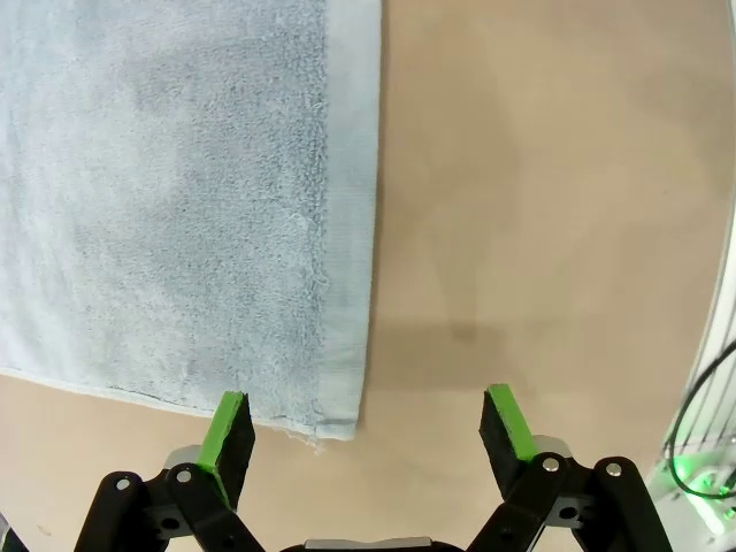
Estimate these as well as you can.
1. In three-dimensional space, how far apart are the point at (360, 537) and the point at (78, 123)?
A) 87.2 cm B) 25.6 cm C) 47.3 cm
B)
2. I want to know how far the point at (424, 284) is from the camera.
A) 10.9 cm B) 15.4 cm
B)
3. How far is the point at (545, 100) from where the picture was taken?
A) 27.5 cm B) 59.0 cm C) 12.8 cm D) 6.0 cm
C)
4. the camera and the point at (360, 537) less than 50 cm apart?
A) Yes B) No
A)
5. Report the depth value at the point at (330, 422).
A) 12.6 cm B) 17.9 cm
B)
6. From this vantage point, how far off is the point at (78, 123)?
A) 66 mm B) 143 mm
B)
